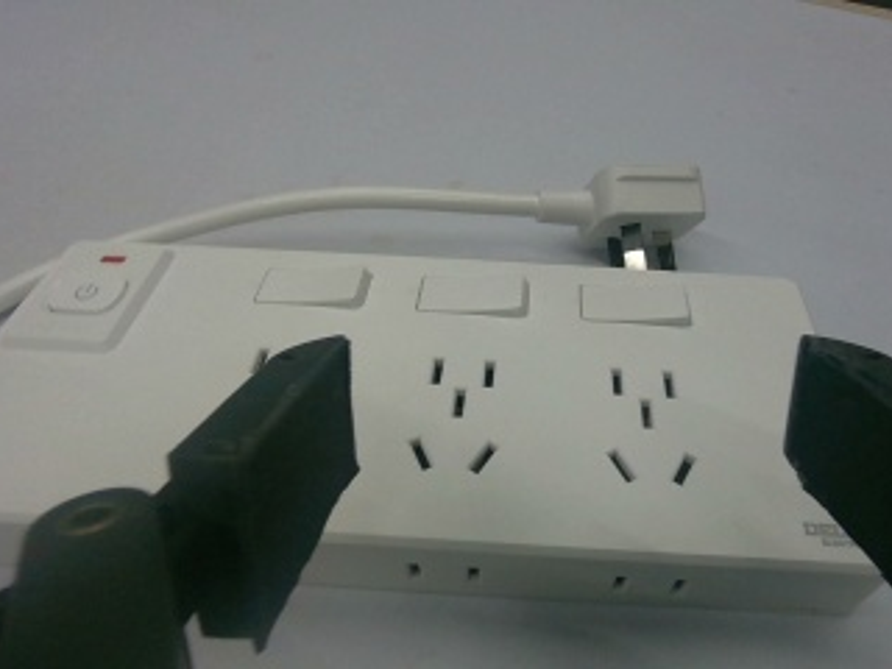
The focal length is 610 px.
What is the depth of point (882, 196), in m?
0.25
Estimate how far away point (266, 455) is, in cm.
6.7
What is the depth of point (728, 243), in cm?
22.7
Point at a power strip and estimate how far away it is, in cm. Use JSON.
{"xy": [570, 391], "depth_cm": 14.9}
